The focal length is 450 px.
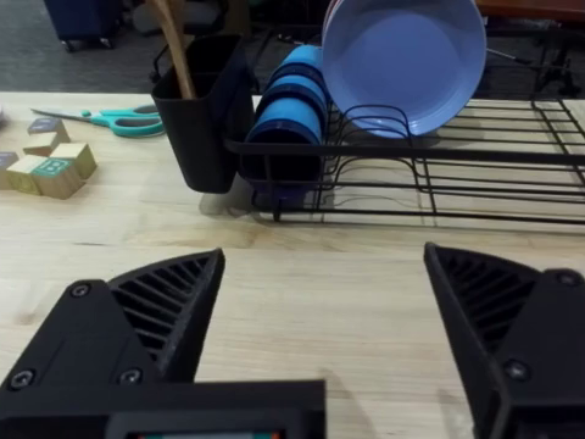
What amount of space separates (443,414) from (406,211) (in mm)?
202

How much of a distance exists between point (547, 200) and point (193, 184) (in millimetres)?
348

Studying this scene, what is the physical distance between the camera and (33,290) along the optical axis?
0.385 meters

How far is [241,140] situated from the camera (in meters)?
0.438

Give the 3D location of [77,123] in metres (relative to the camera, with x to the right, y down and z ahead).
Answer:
(-0.286, -0.128, 0.611)

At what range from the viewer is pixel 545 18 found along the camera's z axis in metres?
1.263

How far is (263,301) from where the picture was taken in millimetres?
361

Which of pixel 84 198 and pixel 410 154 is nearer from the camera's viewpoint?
pixel 410 154

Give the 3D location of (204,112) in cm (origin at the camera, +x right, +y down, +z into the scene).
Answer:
(-7.0, -8.5, 35.9)

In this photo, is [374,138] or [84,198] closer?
[84,198]

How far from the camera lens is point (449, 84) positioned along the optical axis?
0.487 meters

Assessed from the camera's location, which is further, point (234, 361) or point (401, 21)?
point (401, 21)

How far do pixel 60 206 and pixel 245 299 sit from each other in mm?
240

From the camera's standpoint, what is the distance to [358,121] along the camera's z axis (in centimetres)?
50.6

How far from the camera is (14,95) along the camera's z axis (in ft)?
2.256

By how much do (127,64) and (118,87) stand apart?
0.365 m

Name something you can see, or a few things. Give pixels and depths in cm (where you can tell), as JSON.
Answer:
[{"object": "rack", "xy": [508, 171]}, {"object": "wooden handle", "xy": [173, 44], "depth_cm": 39.1}, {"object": "black holder", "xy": [202, 110], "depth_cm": 35.7}]

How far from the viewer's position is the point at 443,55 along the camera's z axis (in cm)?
47.9
